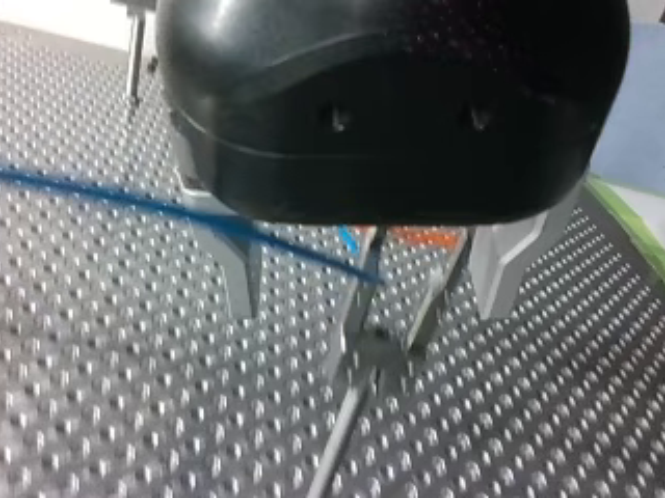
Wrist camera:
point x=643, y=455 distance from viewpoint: 0.39 m
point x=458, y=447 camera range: 0.35 m
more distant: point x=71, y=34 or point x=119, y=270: Point x=71, y=34
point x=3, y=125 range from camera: 0.52 m
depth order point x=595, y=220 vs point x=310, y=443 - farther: Point x=595, y=220
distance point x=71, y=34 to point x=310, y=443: 0.65 m
